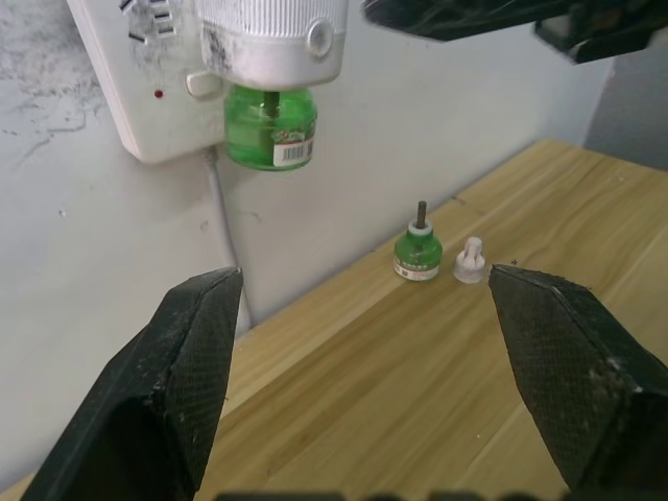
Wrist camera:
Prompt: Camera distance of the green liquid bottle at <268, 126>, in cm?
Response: About 18cm

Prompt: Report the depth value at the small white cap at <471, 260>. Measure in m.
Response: About 0.37m

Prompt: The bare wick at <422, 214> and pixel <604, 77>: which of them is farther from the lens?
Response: Pixel <604, 77>

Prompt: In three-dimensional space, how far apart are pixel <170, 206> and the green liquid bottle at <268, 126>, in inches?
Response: About 4in

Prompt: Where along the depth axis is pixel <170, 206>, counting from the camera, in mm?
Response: About 258mm

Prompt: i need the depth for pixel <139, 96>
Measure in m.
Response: About 0.20m

